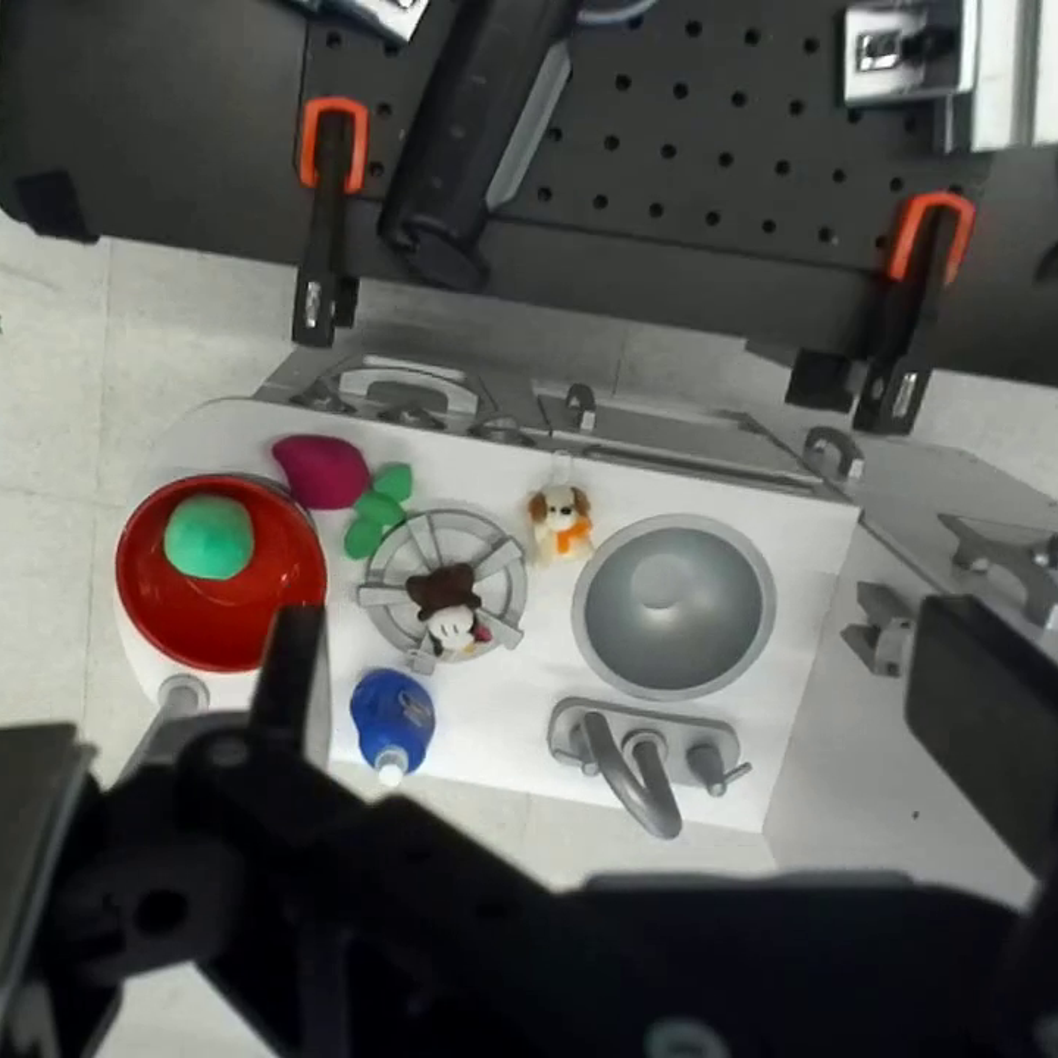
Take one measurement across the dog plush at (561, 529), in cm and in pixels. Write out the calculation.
True size ≈ 5.8 cm
Edges: (554, 487), (567, 559)
Apparent size = √((567 - 554)² + (559 - 487)²) = 73 px
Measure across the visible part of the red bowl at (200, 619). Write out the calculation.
True size ≈ 15.9 cm
Edges: (145, 637), (287, 498)
Apparent size = √((287 - 145)² + (637 - 498)²) = 199 px
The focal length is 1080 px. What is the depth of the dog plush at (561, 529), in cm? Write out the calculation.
Depth = focal length × true size / apparent size = 1080 × 5.8 / 73 = 85.8 cm
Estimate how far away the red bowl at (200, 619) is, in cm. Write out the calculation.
Depth = focal length × true size / apparent size = 1080 × 15.9 / 199 = 86.3 cm
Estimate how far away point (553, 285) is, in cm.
49.9
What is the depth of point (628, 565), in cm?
88.7
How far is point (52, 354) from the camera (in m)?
1.339
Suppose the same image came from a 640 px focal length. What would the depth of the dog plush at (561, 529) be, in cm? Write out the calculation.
Depth = focal length × true size / apparent size = 640 × 5.8 / 73 = 50.8 cm
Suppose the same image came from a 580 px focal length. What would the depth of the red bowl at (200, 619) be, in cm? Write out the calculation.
Depth = focal length × true size / apparent size = 580 × 15.9 / 199 = 46.3 cm
